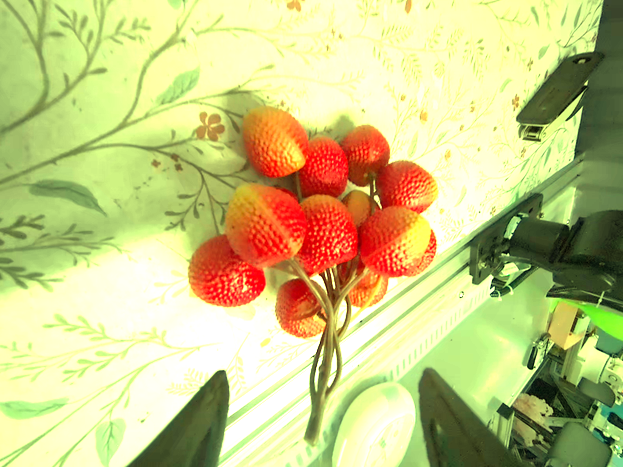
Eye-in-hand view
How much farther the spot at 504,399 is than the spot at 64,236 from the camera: 0.484 meters.
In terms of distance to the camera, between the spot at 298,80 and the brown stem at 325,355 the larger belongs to the spot at 298,80.
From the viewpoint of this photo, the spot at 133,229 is 0.145 meters away.
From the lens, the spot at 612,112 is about 0.454 meters away.
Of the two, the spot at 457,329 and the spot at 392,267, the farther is the spot at 457,329.
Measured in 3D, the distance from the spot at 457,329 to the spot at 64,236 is 0.440 meters.
